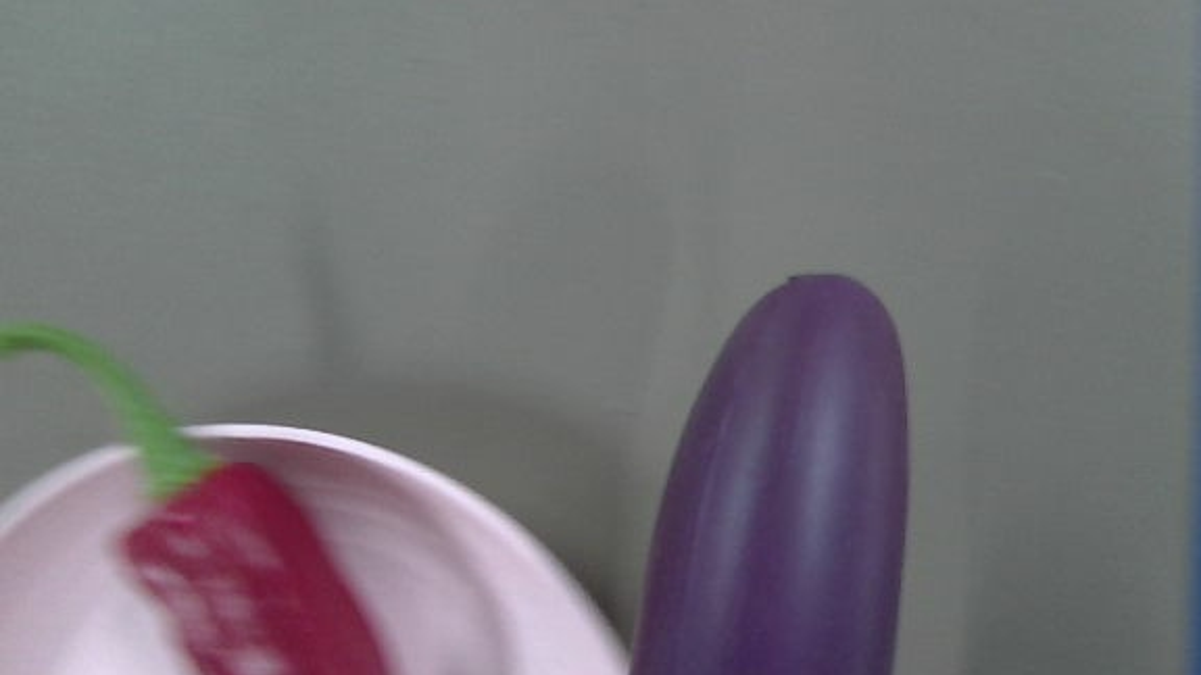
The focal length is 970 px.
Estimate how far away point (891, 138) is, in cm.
24.6
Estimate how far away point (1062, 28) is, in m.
0.243
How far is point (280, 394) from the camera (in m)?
0.259
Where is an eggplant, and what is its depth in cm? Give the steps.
Location: (762, 663)
Opposite edges: (645, 593), (894, 617)
Apparent size = √((894 − 645)² + (617 − 593)²) = 250 px
True size ≈ 3.6 cm
Depth = focal length × true size / apparent size = 970 × 3.6 / 250 = 14.0 cm
